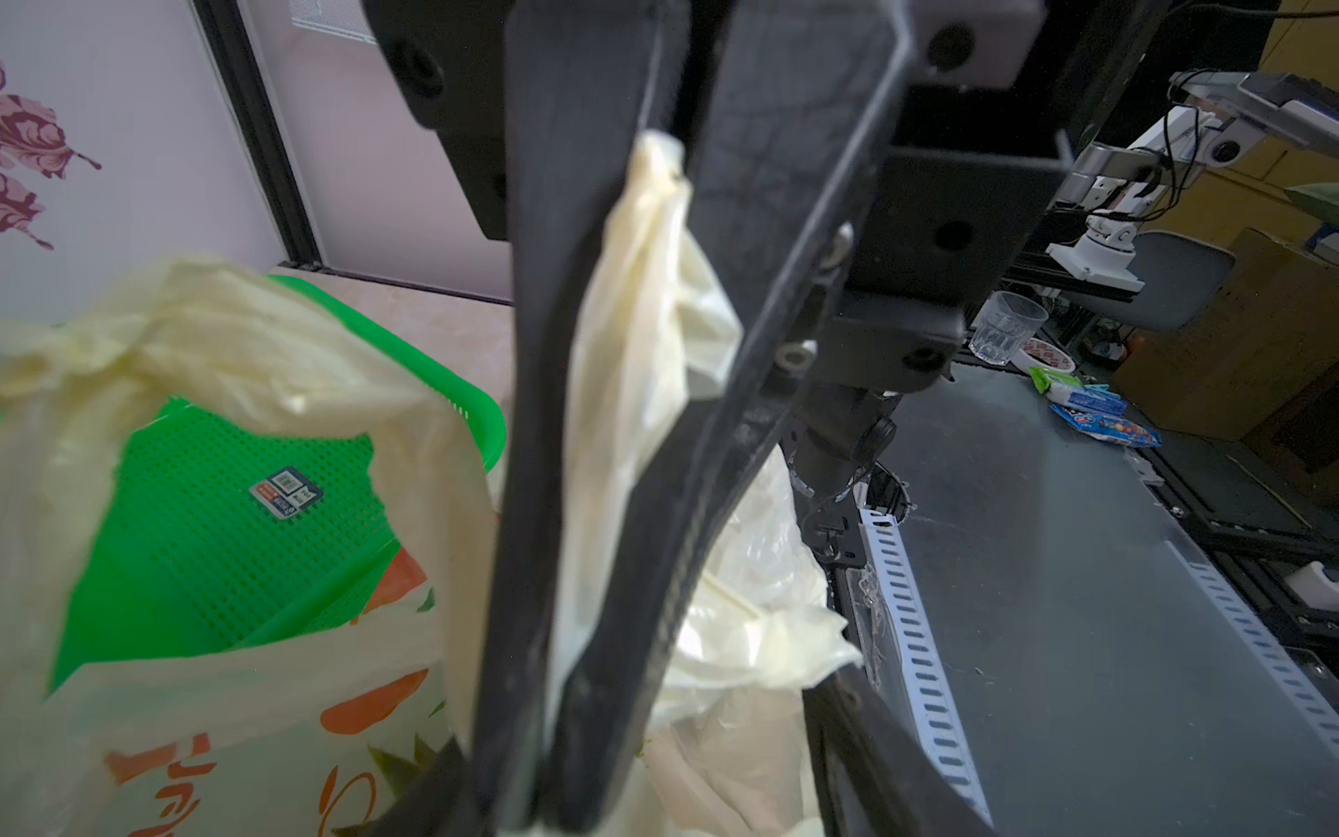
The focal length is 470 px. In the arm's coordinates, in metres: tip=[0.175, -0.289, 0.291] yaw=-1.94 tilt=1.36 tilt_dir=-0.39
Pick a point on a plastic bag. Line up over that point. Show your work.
Plastic bag: at (685, 329)
Going straight down, the gripper lands at: (674, 666)
Gap right in the picture ≈ -0.008 m (measured parallel to the ground, though from here the point appears right of the landing spot)
Gap up in the picture ≈ -0.002 m
Picture right, in the arm's axes = (cos(yaw), sin(yaw)) = (cos(-1.94), sin(-1.94)) = (-0.361, -0.933)
Picture up, in the arm's axes = (-sin(yaw), cos(yaw)) = (0.933, -0.361)
Move = gap right · picture right + gap up · picture up = -0.008 · (-0.361, -0.933) + (-0.002) · (0.933, -0.361) = (0.001, 0.008) m
New position = tip + move = (0.175, -0.289) + (0.001, 0.008) = (0.176, -0.281) m
Distance to move = √(0.001² + 0.008²) = 0.008 m
Lined up already (within 0.02 m)? 0.008 < 0.02, so yes
